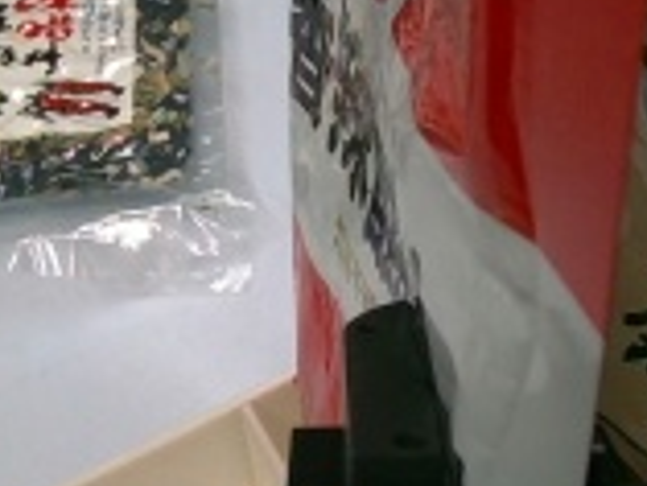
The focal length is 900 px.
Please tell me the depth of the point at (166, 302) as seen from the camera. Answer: 0.320 m.
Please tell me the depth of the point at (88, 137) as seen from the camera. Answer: 0.363 m.
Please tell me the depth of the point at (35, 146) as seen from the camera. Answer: 0.362 m.
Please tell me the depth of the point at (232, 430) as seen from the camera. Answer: 0.227 m.
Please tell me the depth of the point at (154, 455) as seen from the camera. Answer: 0.218 m.
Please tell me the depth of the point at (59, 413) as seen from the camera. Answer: 0.290 m.
